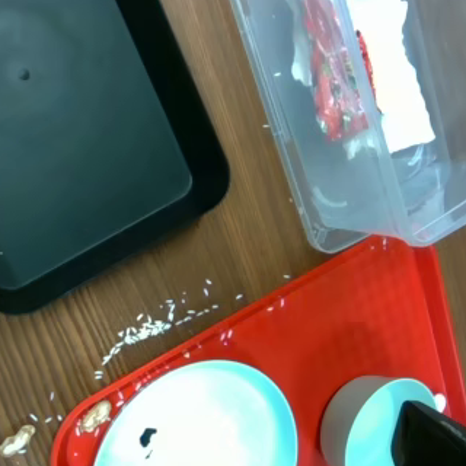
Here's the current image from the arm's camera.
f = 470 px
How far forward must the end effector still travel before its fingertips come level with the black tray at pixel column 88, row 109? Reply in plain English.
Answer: The axial distance from the jaws to the black tray at pixel column 88, row 109 is 10.8 in.
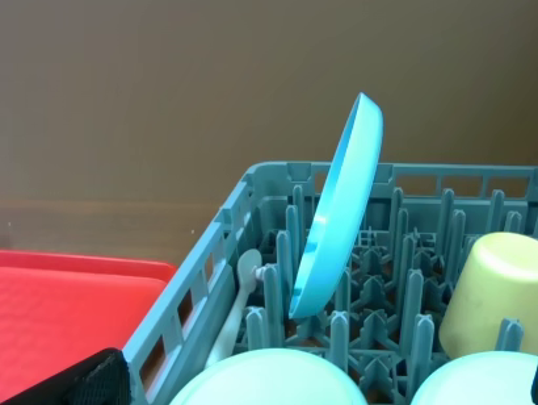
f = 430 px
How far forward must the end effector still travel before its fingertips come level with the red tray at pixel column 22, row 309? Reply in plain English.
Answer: The axial distance from the jaws to the red tray at pixel column 22, row 309 is 10.2 in.
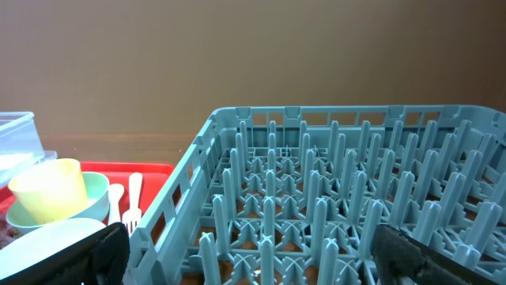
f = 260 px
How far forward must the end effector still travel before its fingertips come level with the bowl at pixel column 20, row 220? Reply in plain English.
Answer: The axial distance from the jaws to the bowl at pixel column 20, row 220 is 7.1 in.
